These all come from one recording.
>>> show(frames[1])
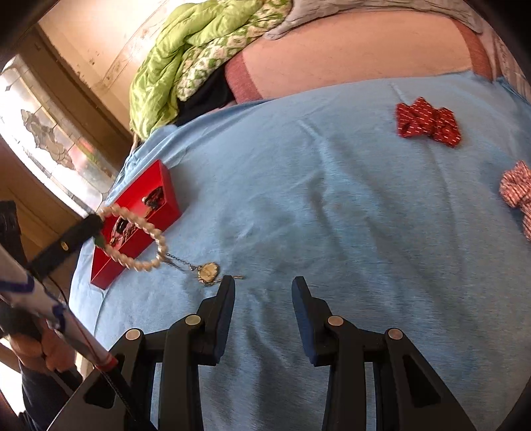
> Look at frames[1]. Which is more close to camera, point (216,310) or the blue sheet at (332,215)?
The nearer one is point (216,310).
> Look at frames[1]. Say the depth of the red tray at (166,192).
Estimated at 31.2 cm.
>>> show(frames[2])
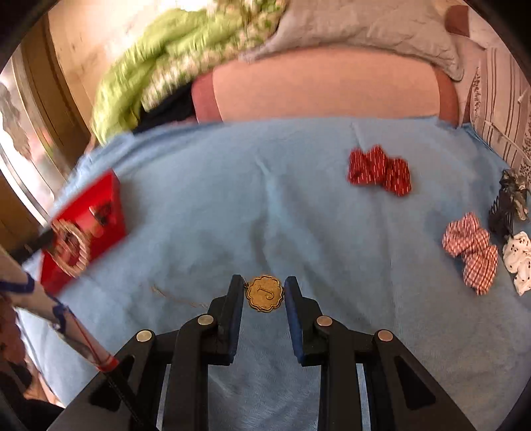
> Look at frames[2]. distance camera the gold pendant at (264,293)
It's 11.6 cm away.
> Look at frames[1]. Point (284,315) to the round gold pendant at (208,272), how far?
approx 9.9 cm
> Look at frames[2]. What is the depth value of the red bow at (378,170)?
21.1 cm, roughly.
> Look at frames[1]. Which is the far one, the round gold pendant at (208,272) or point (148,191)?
I think point (148,191).
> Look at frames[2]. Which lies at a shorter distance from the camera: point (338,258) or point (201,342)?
It's point (201,342).
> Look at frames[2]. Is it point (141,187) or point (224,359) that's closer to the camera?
Point (224,359) is nearer.
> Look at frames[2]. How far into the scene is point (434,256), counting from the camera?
I'd estimate 15.8 cm.
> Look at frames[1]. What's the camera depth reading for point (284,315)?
Depth: 15.0 cm.
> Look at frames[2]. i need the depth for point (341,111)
Looks like 41.6 cm.
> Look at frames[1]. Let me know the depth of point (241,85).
Estimated at 47.0 cm.
